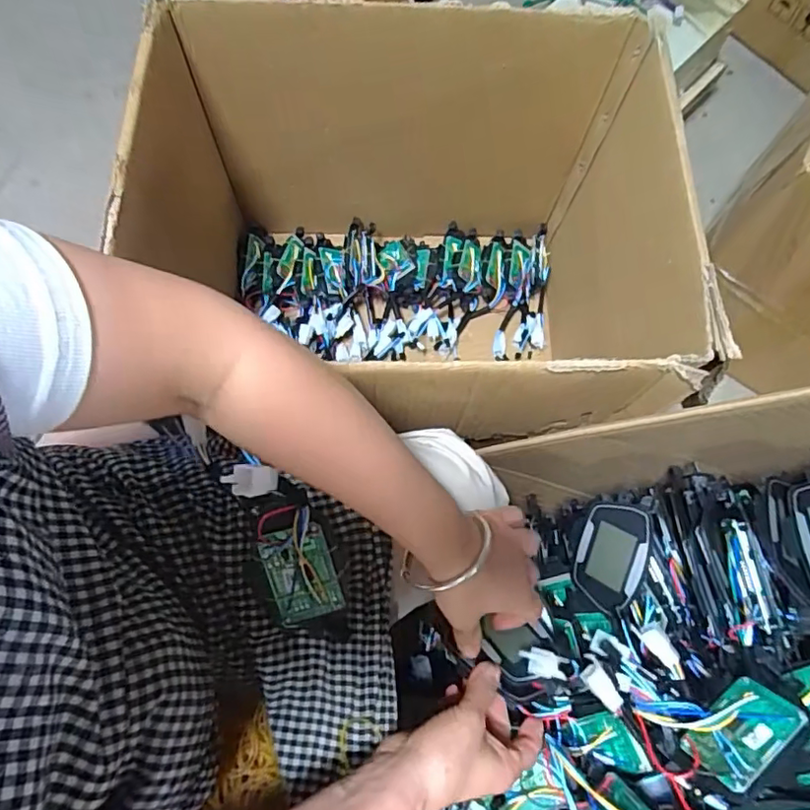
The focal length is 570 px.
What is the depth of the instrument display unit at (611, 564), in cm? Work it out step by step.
Opposite edges: (611, 504), (611, 612)
True size ≈ 9.5 cm
Size in pixels = 612 - 504 = 108 px
Depth = focal length · true size / size in pixels = 570 · 9.5 / 108 = 50.1 cm
